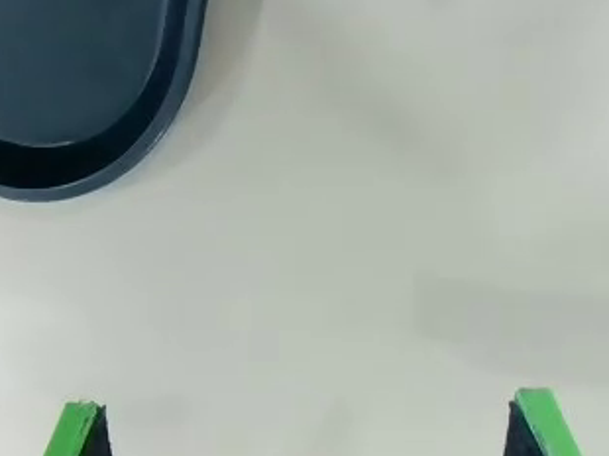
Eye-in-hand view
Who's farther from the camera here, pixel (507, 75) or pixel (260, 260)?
pixel (260, 260)
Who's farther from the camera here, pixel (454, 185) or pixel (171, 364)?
pixel (171, 364)
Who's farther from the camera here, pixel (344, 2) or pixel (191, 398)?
pixel (191, 398)
